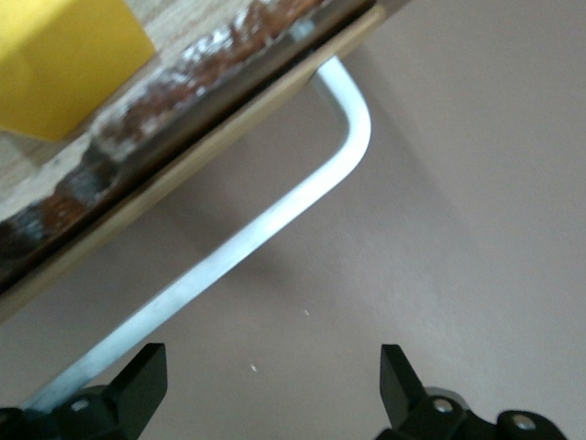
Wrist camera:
- Is pixel 328,221 more remote from the camera than pixel 186,134? Return a boolean.
- True
- Is pixel 334,207 more remote from the camera than pixel 184,161? Return a boolean.
- True
- Is pixel 428,262 more remote from the camera than pixel 440,399? Return a boolean.
- True
- How far off is pixel 568,361 from whoever took this picture? Measure in meters.
- Around 0.287 m
